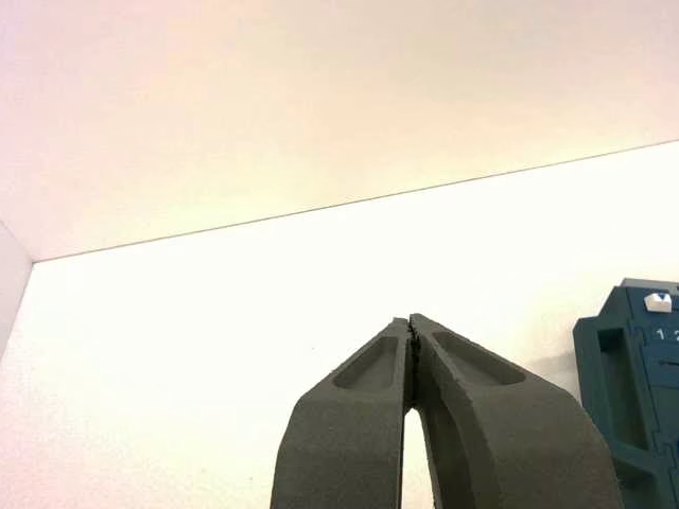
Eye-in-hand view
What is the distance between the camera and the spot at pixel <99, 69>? 47 cm
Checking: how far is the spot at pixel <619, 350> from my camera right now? 38 cm
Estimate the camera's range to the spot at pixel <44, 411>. 48 cm
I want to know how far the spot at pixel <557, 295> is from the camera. 50 cm
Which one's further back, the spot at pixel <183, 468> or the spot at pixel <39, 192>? the spot at pixel <39, 192>
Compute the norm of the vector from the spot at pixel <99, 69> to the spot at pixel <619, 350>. 56 cm
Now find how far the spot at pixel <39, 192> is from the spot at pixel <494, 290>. 54 cm
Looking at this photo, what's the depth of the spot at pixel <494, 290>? 52 cm
